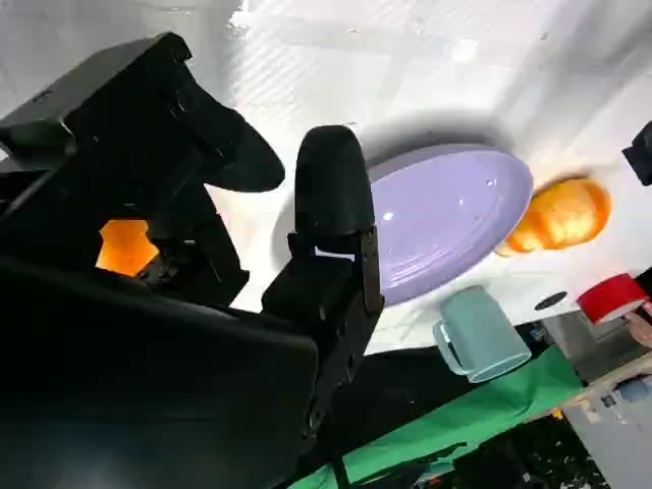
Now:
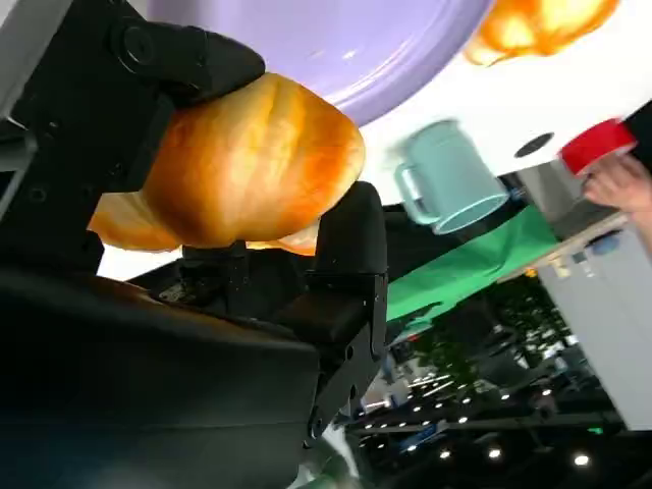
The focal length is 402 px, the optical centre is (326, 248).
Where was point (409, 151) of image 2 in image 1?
[444, 310]
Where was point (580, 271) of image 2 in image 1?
[611, 417]
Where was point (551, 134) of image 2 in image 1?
[565, 293]
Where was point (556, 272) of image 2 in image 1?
[586, 417]
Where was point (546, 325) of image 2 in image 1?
[581, 478]
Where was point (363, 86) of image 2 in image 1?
[416, 269]
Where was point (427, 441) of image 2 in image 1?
out of view
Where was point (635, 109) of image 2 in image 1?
[643, 271]
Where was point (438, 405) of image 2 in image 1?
out of view
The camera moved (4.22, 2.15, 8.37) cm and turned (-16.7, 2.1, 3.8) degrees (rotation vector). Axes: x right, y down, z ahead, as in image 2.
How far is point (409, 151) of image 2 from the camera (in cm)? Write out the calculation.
Same point in image 1: (444, 310)
Lens distortion: small
Without the rotation = (444, 310) rotated by (16.7, -2.1, -3.8) degrees = (428, 185)
Parallax in y = 185 − 151 = 34 px
Pixels from centre = 185 − 248 = -63 px
Depth = (focal length × move down − pixels from centre × move ahead) ÷ parallax = (402 × 2.15 − (-63) × 8.37) ÷ 34 = (864.3 − (-527.31)) ÷ 34 = 1391.61 ÷ 34 = 40.9 cm
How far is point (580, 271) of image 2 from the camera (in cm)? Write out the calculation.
Same point in image 1: (611, 417)
Lens distortion: small
Without the rotation = (611, 417) rotated by (16.7, -2.1, -3.8) degrees = (578, 272)
Parallax in x = 578 − 580 = -2 px, too small to triangulate
Estimated depth ≈ 236.3 cm
